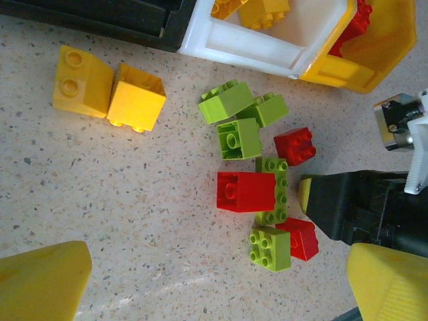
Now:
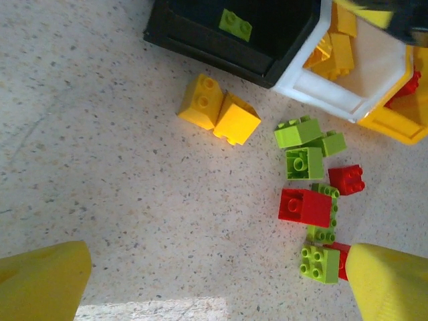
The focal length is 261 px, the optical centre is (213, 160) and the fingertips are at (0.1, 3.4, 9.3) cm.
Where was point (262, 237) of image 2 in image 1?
[199, 233]
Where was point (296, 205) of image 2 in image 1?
[232, 191]
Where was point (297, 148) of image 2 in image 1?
[228, 121]
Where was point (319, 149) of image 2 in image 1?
[253, 119]
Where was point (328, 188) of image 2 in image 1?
[273, 161]
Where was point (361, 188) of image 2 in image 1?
[312, 154]
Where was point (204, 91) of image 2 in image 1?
[70, 71]
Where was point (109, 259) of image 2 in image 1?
out of view
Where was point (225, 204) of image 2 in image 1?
[143, 205]
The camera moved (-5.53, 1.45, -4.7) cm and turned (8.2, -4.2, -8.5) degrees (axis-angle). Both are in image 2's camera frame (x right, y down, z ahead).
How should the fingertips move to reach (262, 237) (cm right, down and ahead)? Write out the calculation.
Same point in image 1: (199, 233)
Lens distortion: small
Corrected for the turn = (199, 233) rotated by (-8.2, 4.2, 8.5) degrees = (204, 273)
Parallax in x = 204 - 262 = -58 px
Pixels from centre = 204 - 213 = -9 px
Depth = (focal length * move right - pixels from centre * move ahead) / parallax = (261 * (-5.53) - (-9) * (-4.7)) / (-58) = (-1443.33 - 42.3) / (-58) = -1485.63 / (-58) = 25.6 cm
Right of the camera = (x - centre x) * depth / focal length = (262 - 213) * 25.6 / 261 = 4.8 cm
Down from the camera = (y - centre y) * depth / focal length = (237 - 160) * 25.6 / 261 = 7.6 cm
Offset = (right, down, depth) - fingertips = (4.8, 7.6, 25.6) - (0.1, 3.4, 9.3) = (4.7, 4.2, 16.3) cm
Between the fingers? no
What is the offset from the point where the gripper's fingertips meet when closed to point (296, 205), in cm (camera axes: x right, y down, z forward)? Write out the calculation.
Same point in image 1: (232, 191)
Lens distortion: small
Corrected for the turn = (232, 191) rotated by (-8.2, 4.2, 8.5) degrees = (244, 234)
Parallax in x = 244 - 296 = -52 px
Pixels from centre = 244 - 213 = 31 px
Depth = (focal length * move right - pixels from centre * move ahead) / parallax = (261 * (-5.53) - 31 * (-4.7)) / (-52) = (-1443.33 - (-145.7)) / (-52) = -1297.63 / (-52) = 25.0 cm
Right of the camera = (x - centre x) * depth / focal length = (296 - 213) * 25.0 / 261 = 8.0 cm
Down from the camera = (y - centre y) * depth / focal length = (205 - 160) * 25.0 / 261 = 4.3 cm
Offset = (right, down, depth) - fingertips = (8.0, 4.3, 25.0) - (0.1, 3.4, 9.3) = (7.9, 0.9, 15.7) cm
Between the fingers? no
